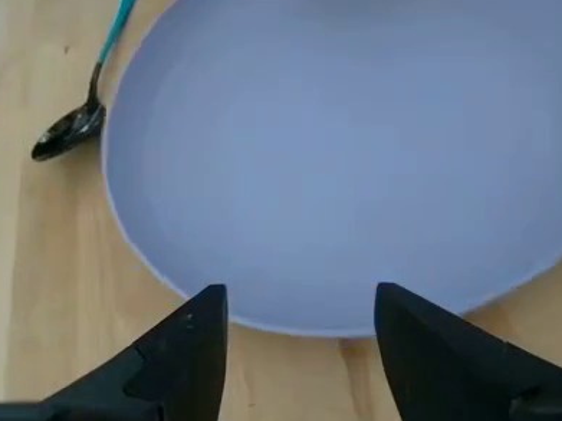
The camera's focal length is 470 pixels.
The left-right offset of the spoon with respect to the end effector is 13.0 cm left.
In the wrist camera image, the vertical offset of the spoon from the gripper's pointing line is 1.6 cm up.
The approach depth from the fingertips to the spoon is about 21.4 cm.
